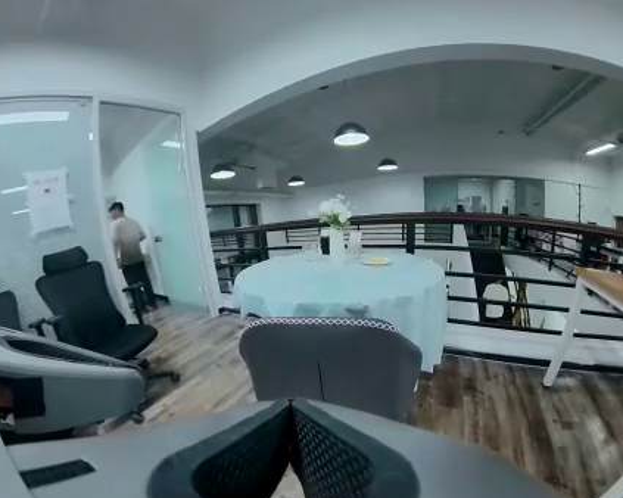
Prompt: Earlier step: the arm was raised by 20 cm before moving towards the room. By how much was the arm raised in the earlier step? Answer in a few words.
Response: 20 cm

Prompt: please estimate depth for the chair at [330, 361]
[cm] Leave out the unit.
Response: 37.6

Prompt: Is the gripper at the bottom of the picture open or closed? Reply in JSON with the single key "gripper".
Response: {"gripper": "closed"}

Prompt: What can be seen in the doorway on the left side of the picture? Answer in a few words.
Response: a person

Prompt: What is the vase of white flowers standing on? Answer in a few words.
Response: a table with a pale cloth

